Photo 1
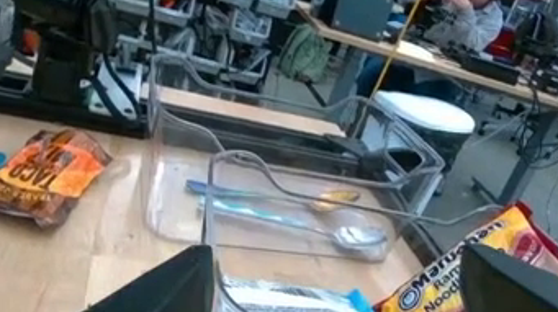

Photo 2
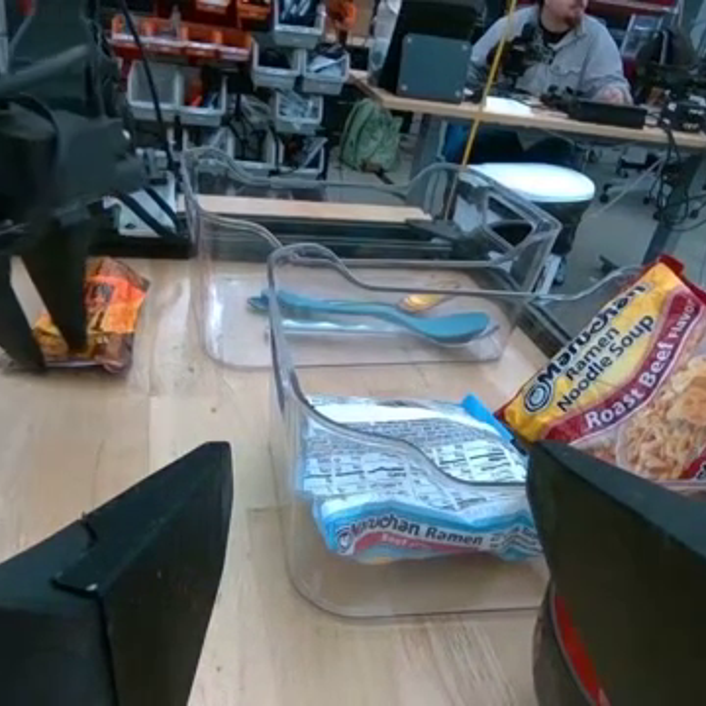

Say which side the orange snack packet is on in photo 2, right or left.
right
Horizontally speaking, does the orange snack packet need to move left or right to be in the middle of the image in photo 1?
right
